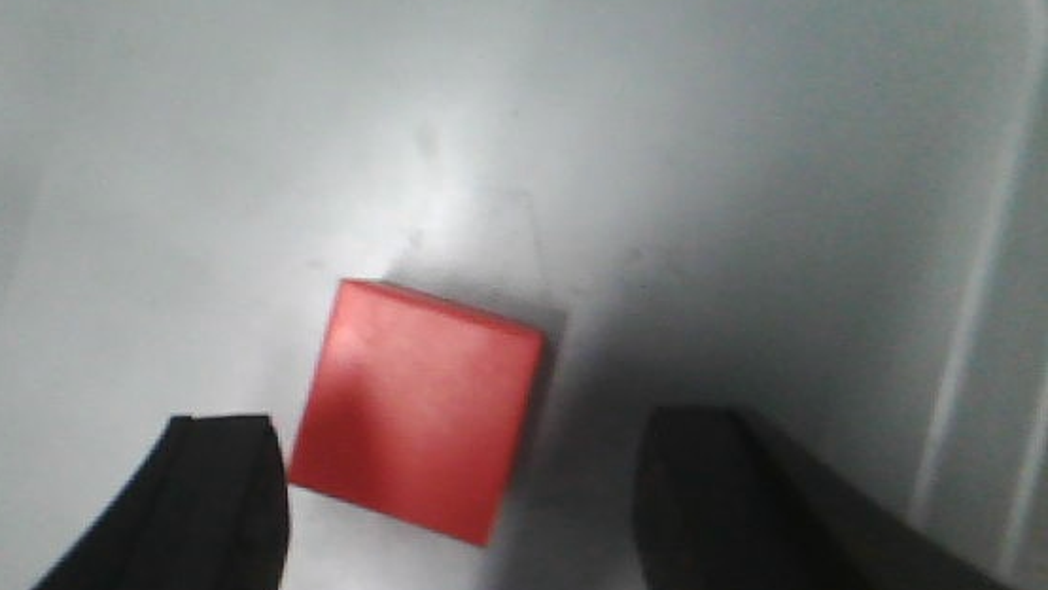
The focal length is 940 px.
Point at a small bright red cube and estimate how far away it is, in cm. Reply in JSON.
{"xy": [424, 379], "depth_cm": 14.1}
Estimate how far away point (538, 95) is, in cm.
17.9
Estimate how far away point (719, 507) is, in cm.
9.4
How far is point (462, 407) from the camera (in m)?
0.141
